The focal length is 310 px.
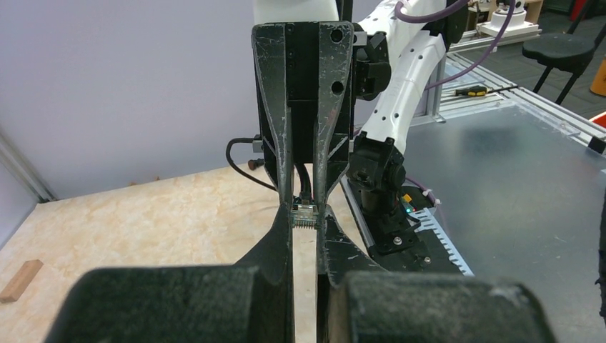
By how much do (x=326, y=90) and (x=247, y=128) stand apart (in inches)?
24.15

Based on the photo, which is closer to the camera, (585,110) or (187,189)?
(187,189)

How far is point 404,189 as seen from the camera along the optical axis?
1.986ft

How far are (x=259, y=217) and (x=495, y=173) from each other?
1.562ft

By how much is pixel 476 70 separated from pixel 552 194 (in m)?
0.610

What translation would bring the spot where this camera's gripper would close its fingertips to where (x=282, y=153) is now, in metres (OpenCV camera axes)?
(-0.014, -0.030, 0.026)

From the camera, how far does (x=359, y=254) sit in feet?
0.284

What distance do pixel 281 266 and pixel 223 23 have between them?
66.5 cm

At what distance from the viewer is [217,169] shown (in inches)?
29.45

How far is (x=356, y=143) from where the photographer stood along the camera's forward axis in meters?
0.485

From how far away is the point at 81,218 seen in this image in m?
0.668

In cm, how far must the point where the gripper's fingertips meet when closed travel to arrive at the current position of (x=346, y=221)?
42.4

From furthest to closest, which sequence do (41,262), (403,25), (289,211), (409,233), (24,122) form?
(24,122), (41,262), (409,233), (403,25), (289,211)

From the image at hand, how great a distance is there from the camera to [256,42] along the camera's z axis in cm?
19.3

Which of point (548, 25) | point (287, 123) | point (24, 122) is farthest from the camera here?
point (548, 25)

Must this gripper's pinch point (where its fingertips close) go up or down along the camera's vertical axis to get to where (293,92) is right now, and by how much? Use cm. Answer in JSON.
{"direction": "up", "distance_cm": 7.0}

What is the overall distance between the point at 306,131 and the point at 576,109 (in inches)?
114.75

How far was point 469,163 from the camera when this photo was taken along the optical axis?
0.645 meters

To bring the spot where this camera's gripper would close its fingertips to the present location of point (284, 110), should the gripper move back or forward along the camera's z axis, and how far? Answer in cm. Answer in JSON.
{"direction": "forward", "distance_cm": 3.6}

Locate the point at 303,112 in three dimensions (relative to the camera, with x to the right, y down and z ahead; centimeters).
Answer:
(-0.3, -3.8, 20.1)

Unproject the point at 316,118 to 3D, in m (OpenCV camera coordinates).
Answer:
(0.005, -0.033, 0.192)

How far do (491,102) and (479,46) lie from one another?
18.08 inches

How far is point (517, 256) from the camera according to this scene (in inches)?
18.01

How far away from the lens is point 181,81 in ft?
2.240

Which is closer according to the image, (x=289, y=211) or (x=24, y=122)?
(x=289, y=211)

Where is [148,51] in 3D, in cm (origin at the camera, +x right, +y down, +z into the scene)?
(-33.0, -25.0, 63.6)

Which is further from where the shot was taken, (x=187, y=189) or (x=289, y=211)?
(x=187, y=189)
